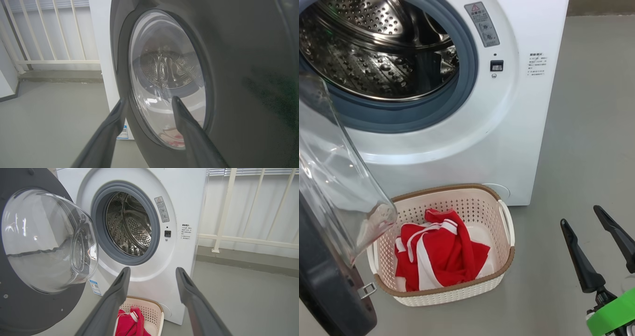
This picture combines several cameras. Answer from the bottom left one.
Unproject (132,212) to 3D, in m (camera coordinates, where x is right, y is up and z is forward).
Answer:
(-0.113, 0.337, 0.786)

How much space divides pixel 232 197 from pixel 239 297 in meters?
0.902

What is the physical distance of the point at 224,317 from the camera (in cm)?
59.9

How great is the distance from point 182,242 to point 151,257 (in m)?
0.149

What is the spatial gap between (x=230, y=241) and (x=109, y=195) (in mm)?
1263

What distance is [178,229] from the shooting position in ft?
1.170

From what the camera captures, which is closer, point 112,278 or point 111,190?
point 111,190

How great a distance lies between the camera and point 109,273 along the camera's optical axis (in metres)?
0.604

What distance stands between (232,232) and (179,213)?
112.6 cm

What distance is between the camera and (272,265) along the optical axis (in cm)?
91.5

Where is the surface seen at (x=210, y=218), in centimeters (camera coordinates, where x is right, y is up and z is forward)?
(65.3, 44.5, 119.7)

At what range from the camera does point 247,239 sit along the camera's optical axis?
1043 mm

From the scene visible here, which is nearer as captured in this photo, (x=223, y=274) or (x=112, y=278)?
(x=112, y=278)

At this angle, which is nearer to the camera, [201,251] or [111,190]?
[111,190]

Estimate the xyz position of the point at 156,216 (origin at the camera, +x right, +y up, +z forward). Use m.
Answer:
(0.027, 0.151, 0.389)

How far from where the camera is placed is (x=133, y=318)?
477 millimetres

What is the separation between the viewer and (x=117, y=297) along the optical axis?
0.079 m

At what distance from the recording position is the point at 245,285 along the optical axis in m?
0.820

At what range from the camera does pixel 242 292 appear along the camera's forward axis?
2.489 ft

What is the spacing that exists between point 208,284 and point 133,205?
2.526ft

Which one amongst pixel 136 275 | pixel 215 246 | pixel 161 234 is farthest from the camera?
pixel 215 246

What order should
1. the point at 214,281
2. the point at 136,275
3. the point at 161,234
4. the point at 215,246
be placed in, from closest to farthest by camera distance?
the point at 161,234
the point at 136,275
the point at 214,281
the point at 215,246

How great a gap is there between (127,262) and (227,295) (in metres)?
0.688
